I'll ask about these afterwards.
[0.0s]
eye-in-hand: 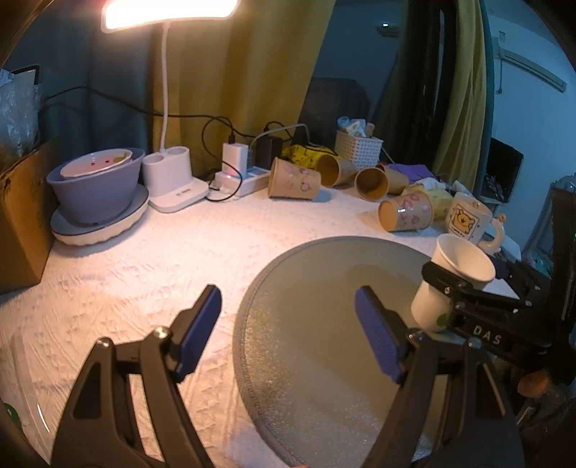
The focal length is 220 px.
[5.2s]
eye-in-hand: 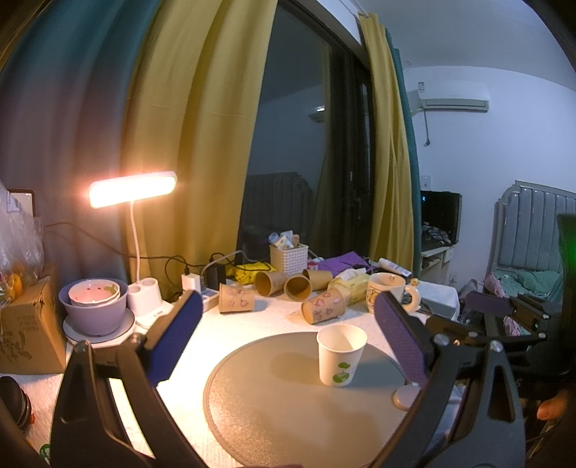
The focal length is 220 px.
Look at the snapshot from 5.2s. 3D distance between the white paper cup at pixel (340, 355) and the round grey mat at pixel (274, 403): 11.6 cm
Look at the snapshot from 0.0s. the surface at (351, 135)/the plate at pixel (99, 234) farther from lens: The surface at (351, 135)
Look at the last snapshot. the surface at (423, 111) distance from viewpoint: 179.7 cm
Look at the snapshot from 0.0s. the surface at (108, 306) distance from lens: 15.0 cm
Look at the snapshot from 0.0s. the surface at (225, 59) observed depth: 31.1 cm
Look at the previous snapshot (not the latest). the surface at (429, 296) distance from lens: 17.0 cm
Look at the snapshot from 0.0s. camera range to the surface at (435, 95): 77.8 cm
